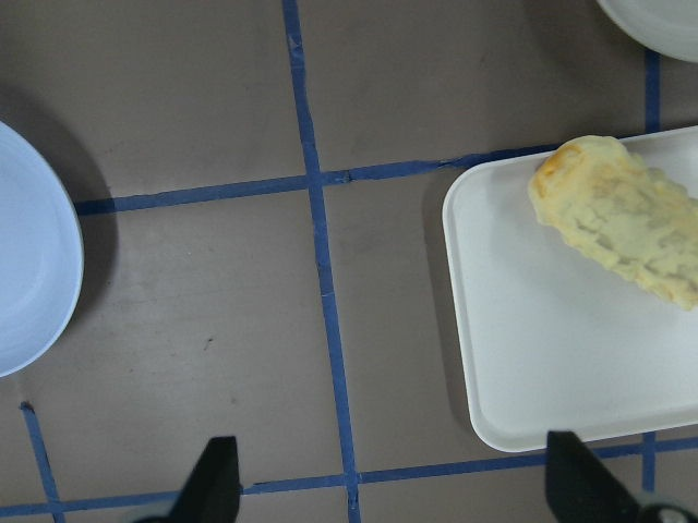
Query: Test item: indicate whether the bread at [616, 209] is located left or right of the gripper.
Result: Right, no doubt.
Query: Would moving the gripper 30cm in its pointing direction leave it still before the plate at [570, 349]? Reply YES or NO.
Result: NO
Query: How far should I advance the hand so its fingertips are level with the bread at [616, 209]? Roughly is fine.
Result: About 6in.
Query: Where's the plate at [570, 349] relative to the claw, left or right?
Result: right
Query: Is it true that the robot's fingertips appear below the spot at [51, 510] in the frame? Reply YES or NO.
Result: NO.
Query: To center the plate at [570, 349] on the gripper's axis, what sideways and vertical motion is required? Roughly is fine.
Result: Move 6in to the right and 1in down.
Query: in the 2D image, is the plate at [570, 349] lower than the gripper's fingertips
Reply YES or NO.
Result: NO.
